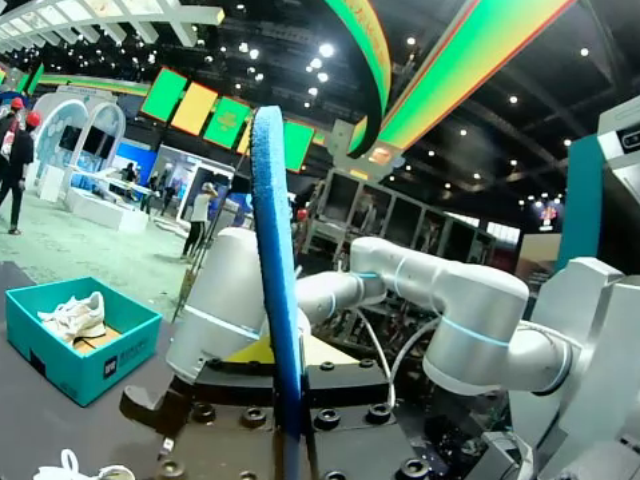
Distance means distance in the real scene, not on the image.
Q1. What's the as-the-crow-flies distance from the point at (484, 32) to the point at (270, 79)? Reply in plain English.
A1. The straight-line distance between the point at (484, 32) and the point at (270, 79) is 5.07 meters.

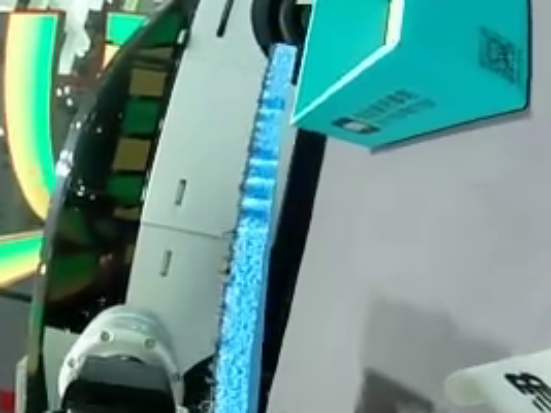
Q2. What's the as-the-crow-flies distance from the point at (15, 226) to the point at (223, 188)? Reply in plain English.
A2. The straight-line distance between the point at (15, 226) and the point at (223, 188) is 3.63 meters.

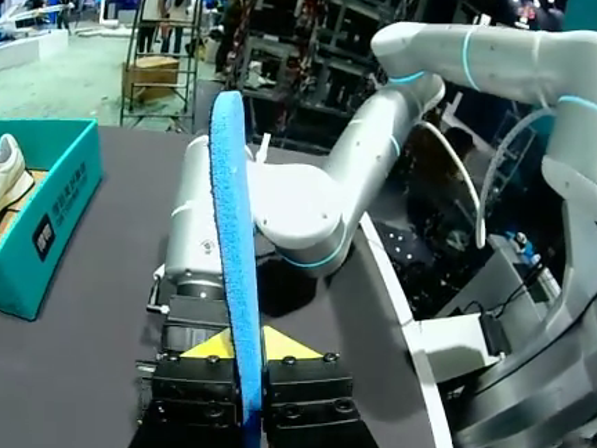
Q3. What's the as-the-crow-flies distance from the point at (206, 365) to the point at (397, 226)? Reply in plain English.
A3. The straight-line distance between the point at (206, 365) and the point at (397, 226) is 2.24 meters.

